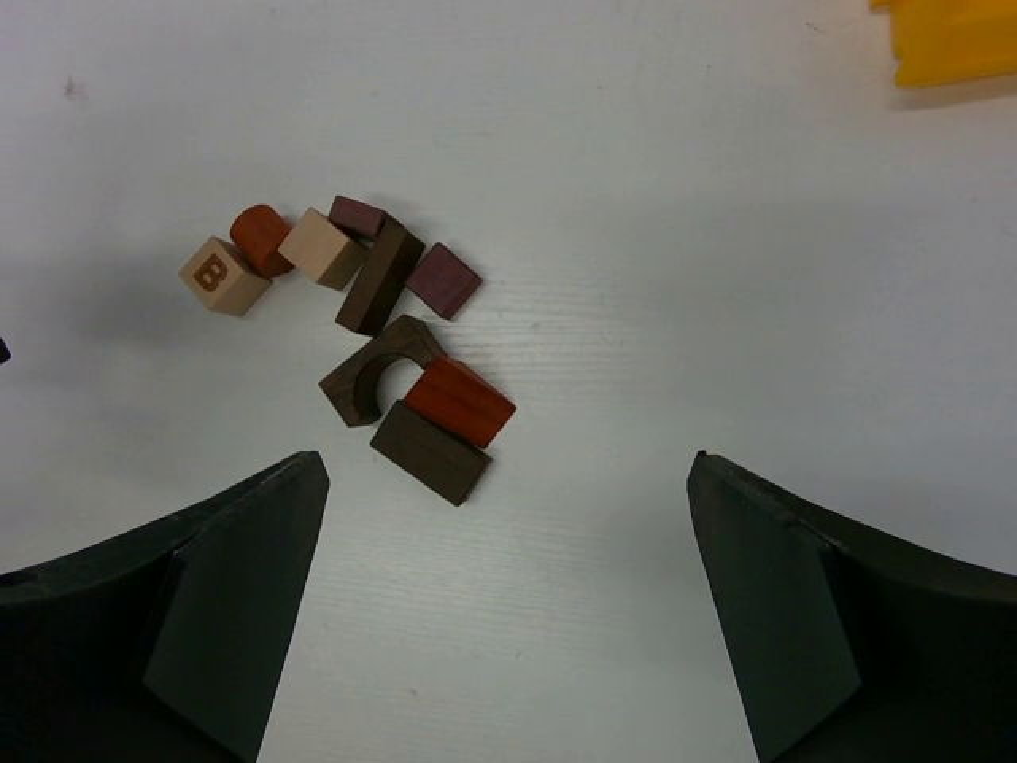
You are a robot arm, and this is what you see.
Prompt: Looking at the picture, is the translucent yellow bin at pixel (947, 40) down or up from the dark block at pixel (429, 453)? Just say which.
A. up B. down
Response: A

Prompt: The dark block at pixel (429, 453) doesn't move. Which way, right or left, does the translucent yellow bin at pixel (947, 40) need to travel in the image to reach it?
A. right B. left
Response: B

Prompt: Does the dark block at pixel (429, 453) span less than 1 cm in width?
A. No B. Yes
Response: A

